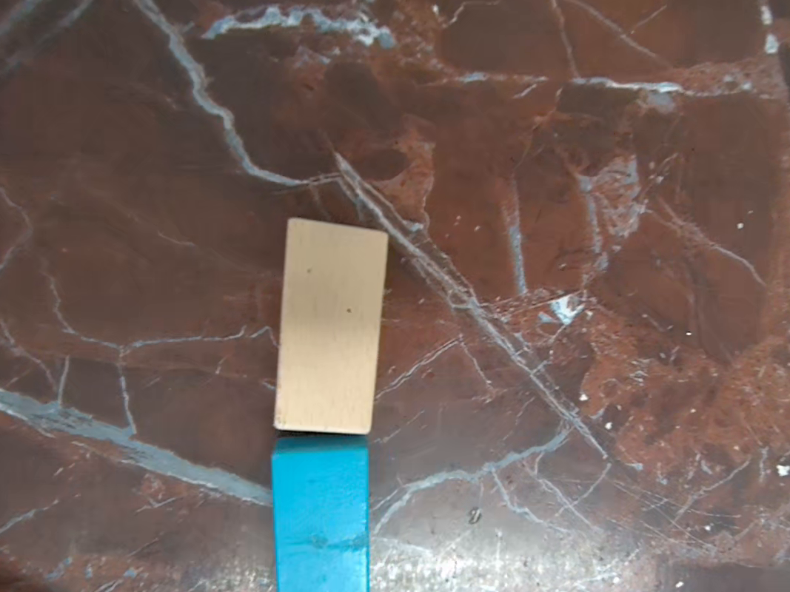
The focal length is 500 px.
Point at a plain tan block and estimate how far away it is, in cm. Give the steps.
Location: (334, 274)
Endpoints: (320, 432), (338, 225)
Apparent size = √((338 − 320)² + (432 − 225)²) = 208 px
Real size ≈ 5.9 cm
Depth = focal length × real size ÷ apparent size = 500 × 5.9 ÷ 208 = 14.2 cm
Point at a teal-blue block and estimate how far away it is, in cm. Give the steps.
Location: (319, 465)
Endpoints: (275, 537), (368, 536)
Apparent size = √((368 − 275)² + (537 − 536)²) = 93 px
Real size ≈ 2.9 cm
Depth = focal length × real size ÷ apparent size = 500 × 2.9 ÷ 93 = 15.6 cm
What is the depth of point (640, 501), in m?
0.202
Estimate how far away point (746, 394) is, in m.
0.206
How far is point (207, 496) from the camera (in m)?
0.164
